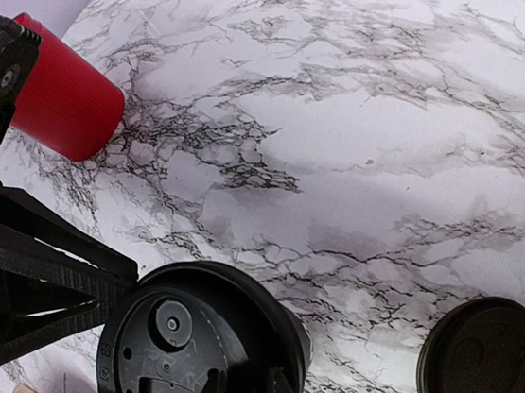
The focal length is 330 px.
- If a person carried the red cup to the black lid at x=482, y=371, would they be moving it farther from the camera or closer to the camera?
- closer
- The black lid won't move. To reach it, does the red cup go up or down in the image?
- down
- On which side of the red cup do the gripper's jaws appear in the photo, left or right?
- right
